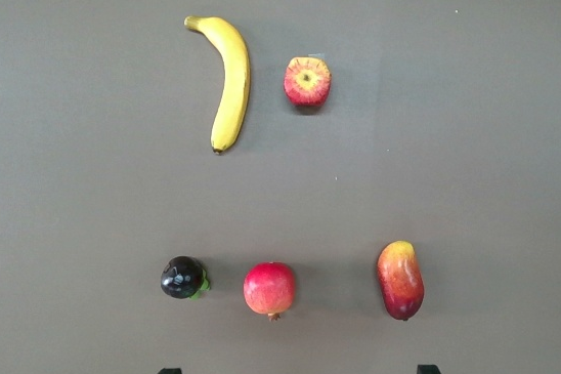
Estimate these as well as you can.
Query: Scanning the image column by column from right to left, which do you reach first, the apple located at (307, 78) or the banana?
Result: The apple
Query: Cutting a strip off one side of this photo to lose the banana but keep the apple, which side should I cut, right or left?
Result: Left
